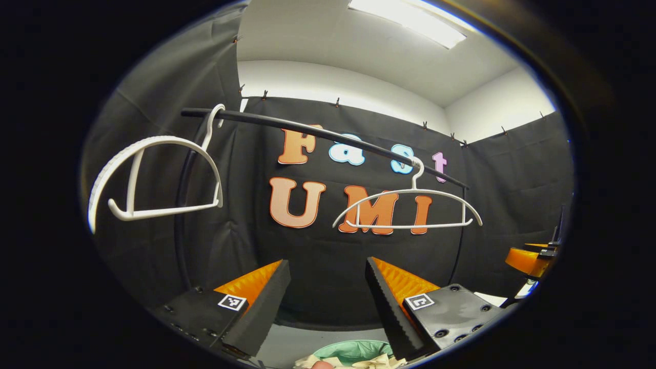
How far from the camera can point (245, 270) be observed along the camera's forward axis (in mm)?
757

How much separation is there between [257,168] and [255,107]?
0.576 meters

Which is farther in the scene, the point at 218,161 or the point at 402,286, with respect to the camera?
the point at 218,161

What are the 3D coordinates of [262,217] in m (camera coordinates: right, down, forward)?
(-0.378, 0.196, 0.872)

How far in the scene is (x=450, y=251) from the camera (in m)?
0.845

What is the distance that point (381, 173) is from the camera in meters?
1.000

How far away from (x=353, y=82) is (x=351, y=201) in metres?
1.776

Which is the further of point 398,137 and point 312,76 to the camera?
point 312,76

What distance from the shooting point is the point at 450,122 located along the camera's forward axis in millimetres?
1960

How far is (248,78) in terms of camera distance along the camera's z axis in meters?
1.324

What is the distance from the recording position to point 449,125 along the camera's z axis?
193.3cm

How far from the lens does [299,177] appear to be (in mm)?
918

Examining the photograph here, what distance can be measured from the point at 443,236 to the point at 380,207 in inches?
21.72

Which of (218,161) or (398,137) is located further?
(398,137)

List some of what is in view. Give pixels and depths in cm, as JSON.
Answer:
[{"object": "rail", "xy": [328, 134], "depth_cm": 27.7}]

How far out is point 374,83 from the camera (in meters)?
1.735

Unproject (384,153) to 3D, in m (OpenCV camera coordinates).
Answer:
(0.120, -0.081, 0.328)

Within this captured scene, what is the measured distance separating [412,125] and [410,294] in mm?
1387
